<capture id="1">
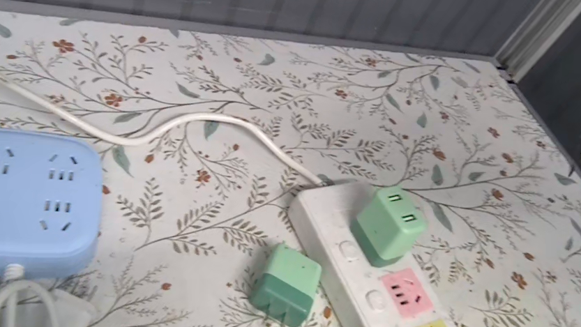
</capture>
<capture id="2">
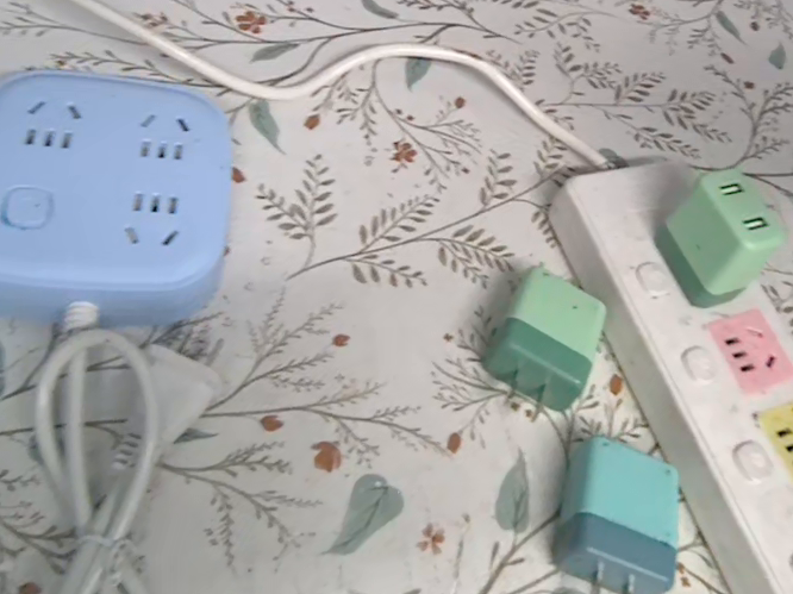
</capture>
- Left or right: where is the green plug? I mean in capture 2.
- Right.
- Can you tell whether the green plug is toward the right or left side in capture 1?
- Right.
